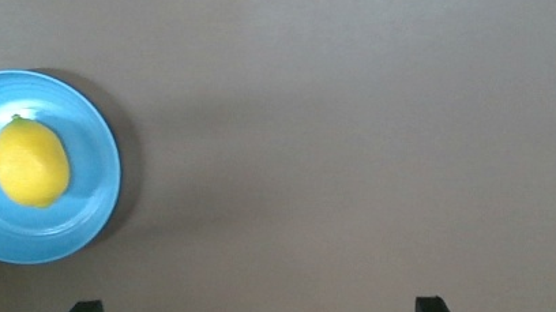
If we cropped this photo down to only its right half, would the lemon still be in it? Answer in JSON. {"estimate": "no"}
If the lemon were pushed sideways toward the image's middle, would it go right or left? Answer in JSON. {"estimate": "right"}
